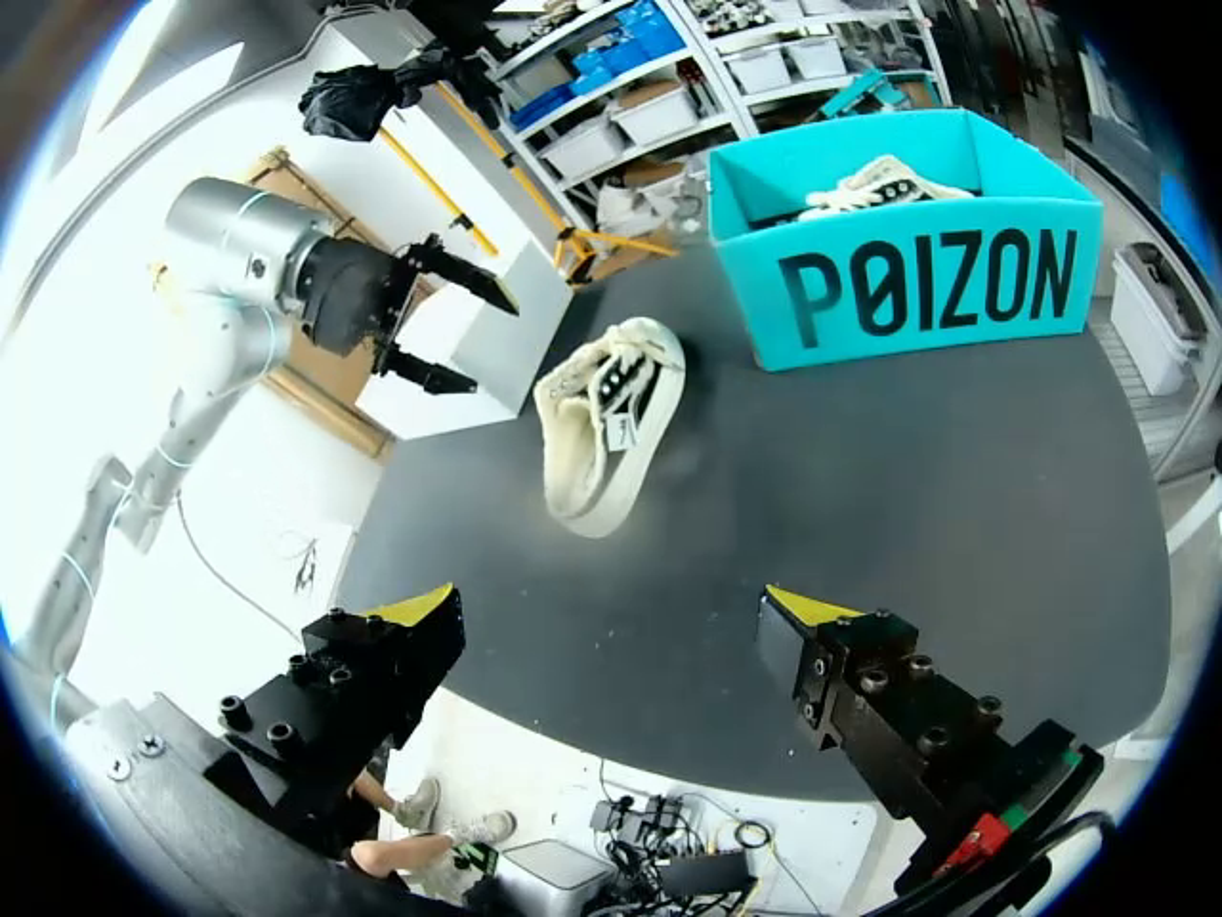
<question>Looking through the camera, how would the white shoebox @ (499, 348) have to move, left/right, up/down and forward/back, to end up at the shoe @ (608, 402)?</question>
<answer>right 16.1 centimeters / down 10.5 centimeters / back 18.4 centimeters</answer>
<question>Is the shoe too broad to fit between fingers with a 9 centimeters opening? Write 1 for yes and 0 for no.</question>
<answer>1</answer>
